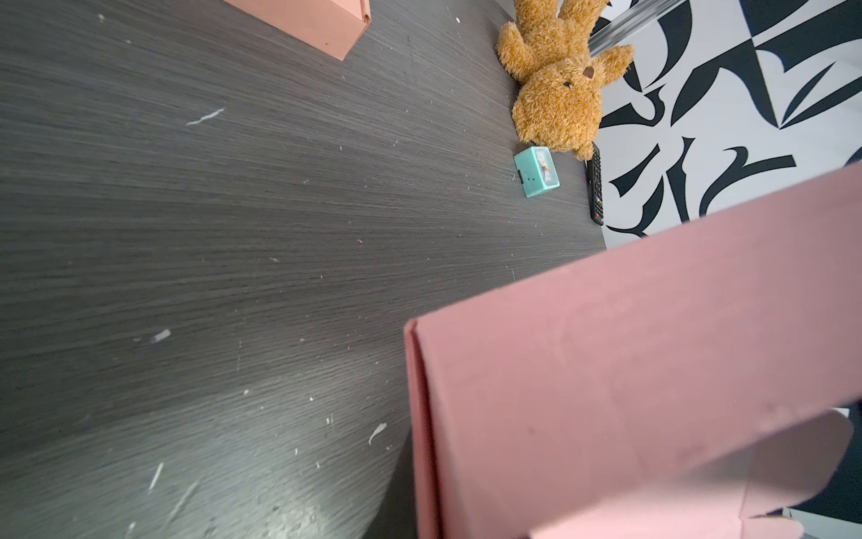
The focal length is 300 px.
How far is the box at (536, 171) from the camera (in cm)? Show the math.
True span ≈ 6.0 cm
Edges: (529, 148), (543, 192)
Span in pixels = sqrt((543 - 529)^2 + (192 - 148)^2) = 46 px
Distance = focal length * true span / span in pixels = 300 * 6.0 / 46 = 39.1 cm
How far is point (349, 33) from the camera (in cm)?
23.4
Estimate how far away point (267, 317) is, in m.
0.177
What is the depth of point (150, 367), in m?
0.140
